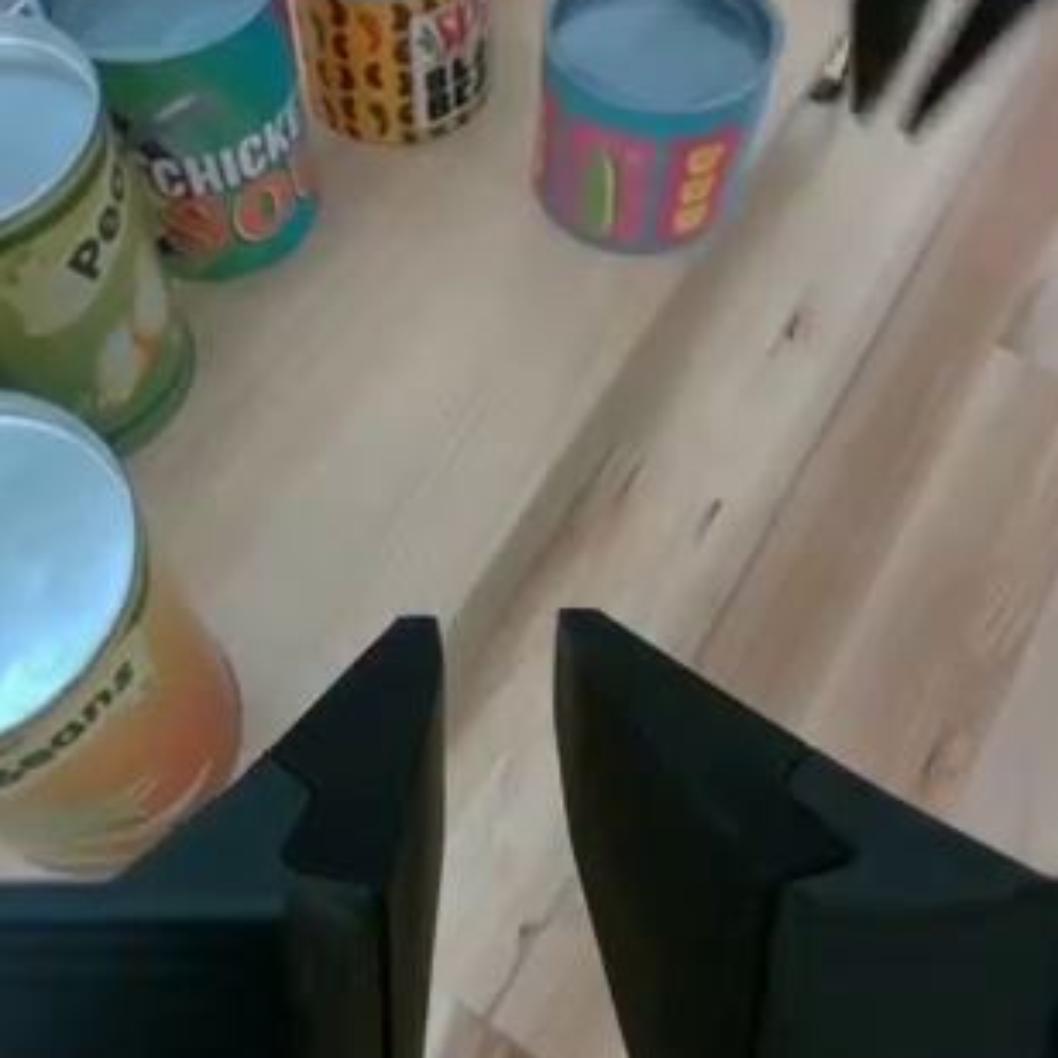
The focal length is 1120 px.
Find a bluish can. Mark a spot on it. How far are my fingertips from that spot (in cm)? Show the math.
Where the fingertips would meet: at (494, 662), depth: about 11.0 cm
Bluish can: at (661, 29), depth: about 30.2 cm
Ahead = object depth - fingertip depth = 30.2 - 11.0 = 19.2 cm
Right of the fingertips: about 6.3 cm
Down from the fingertips: about -13.9 cm
Distance = sqrt(ahead^2 + right^2 + down^2) = sqrt(19.2^2 + 6.3^2 + (-13.9)^2) = 24.5 cm
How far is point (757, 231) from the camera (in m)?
0.392
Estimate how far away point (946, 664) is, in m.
0.313
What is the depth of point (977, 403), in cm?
35.4
